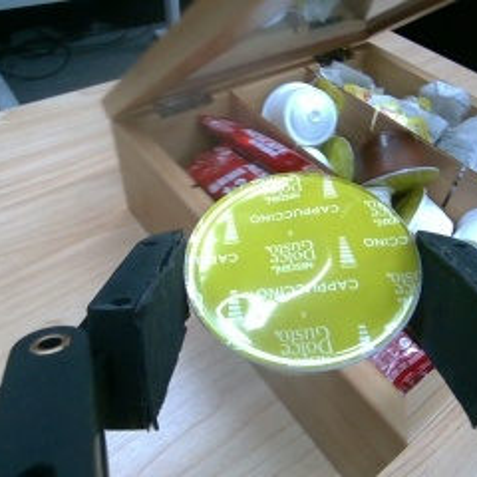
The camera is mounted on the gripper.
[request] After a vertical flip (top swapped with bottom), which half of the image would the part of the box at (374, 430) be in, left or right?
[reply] right
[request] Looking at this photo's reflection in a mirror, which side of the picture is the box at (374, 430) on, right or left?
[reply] left
